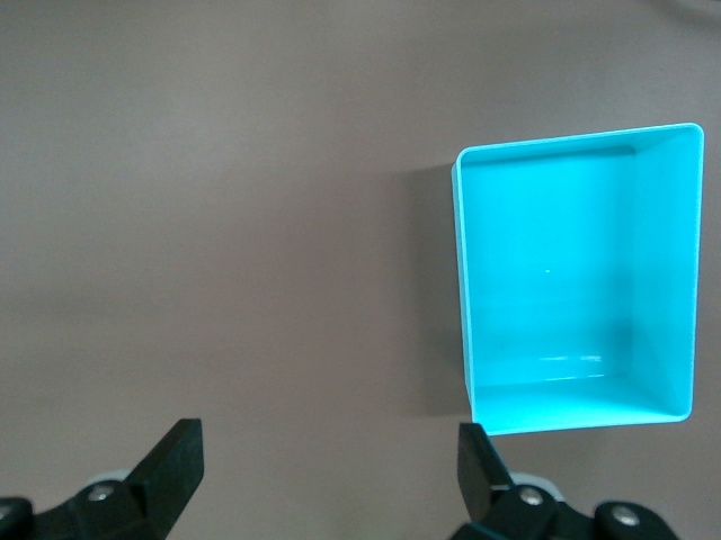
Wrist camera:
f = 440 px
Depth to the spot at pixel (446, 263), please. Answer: 56 cm
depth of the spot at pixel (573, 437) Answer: 60 cm
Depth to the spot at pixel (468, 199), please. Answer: 54 cm
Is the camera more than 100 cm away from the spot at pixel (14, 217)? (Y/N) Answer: N
